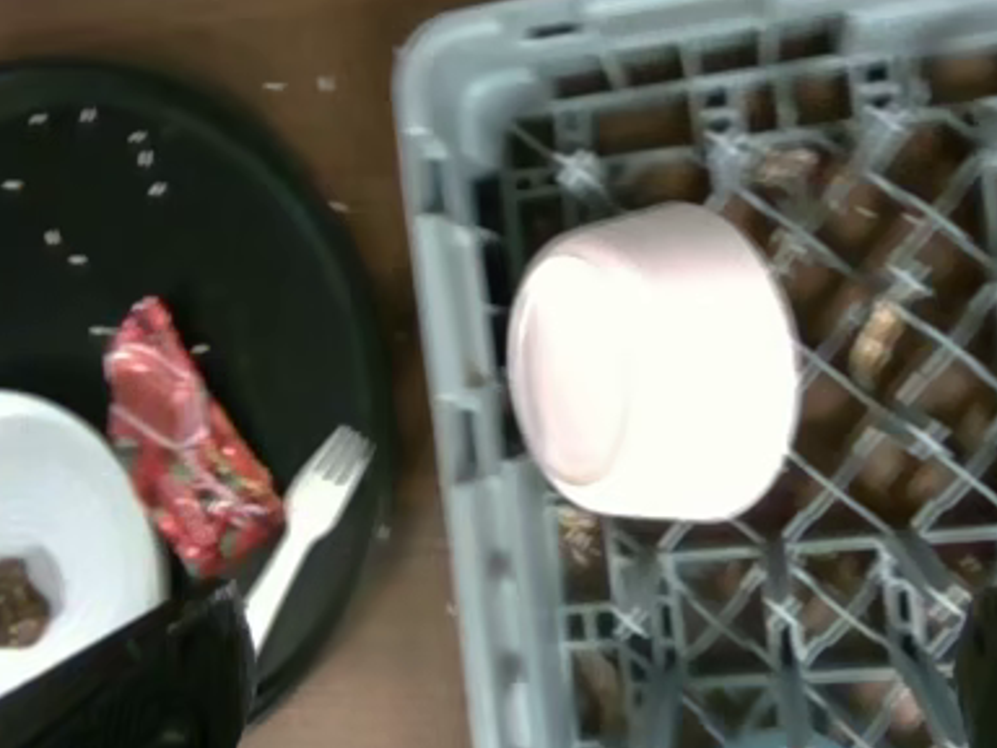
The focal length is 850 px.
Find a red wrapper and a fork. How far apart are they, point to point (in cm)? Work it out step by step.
Red wrapper: at (198, 476), depth ≈ 40.7 cm
Fork: at (331, 473), depth ≈ 40.1 cm
Difference in the image plane ≈ 6.7 cm
Depth difference = 40.7 - 40.1 = 0.6 cm
Straight-line distance = sqrt(difference in the image plane^2 + depth difference^2) = sqrt(6.7^2 + 0.6^2) = 6.7 cm
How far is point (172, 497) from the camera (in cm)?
40.4
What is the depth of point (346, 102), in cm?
41.2
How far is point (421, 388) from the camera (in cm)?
40.5
